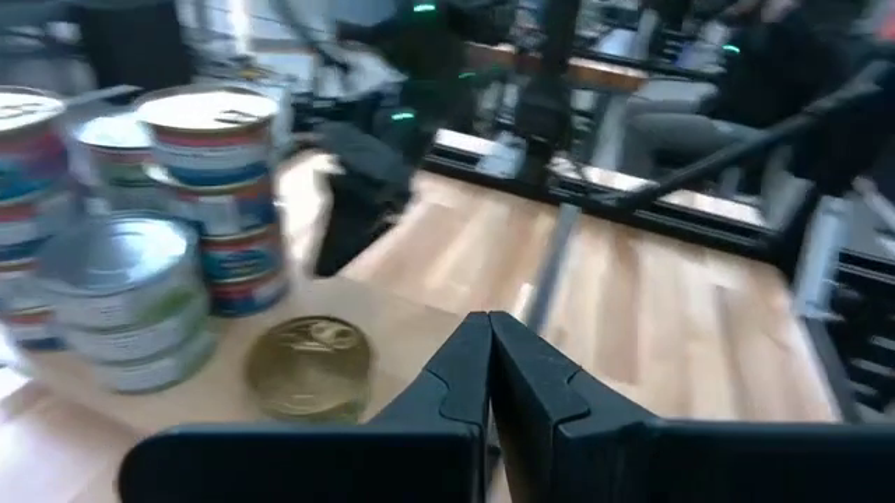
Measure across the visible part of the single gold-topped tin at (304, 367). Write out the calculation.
True span ~ 9.1 cm
Endpoints: (244, 365), (372, 370)
Apparent span = sqrt((372 - 244)**2 + (370 - 365)**2) = 128 px
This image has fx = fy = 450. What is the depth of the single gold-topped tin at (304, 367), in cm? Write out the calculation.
Depth = focal length * true span / apparent span = 450 * 9.1 / 128 = 32.0 cm
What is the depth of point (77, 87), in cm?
286.9
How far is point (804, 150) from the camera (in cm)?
56.6
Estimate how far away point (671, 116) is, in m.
1.693
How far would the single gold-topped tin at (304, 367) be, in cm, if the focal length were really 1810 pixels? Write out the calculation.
Depth = focal length * true span / apparent span = 1810 * 9.1 / 128 = 128.7 cm
